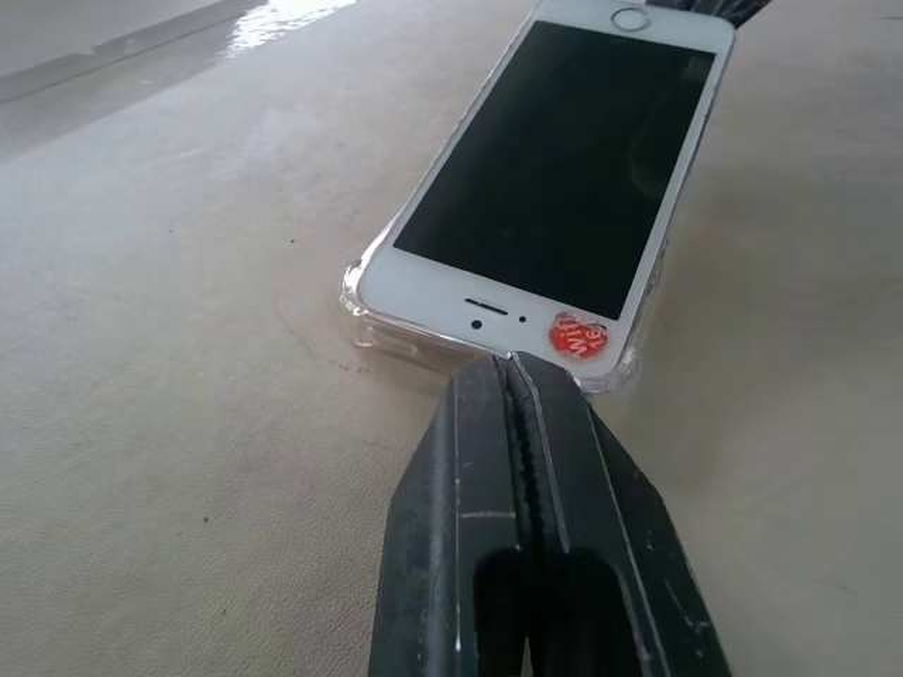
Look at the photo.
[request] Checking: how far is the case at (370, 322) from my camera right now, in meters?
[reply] 0.117 m
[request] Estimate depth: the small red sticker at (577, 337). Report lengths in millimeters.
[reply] 111 mm
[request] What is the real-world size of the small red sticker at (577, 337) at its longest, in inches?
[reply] 0.4 in
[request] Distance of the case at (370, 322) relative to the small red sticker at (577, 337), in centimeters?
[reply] 4.2 cm
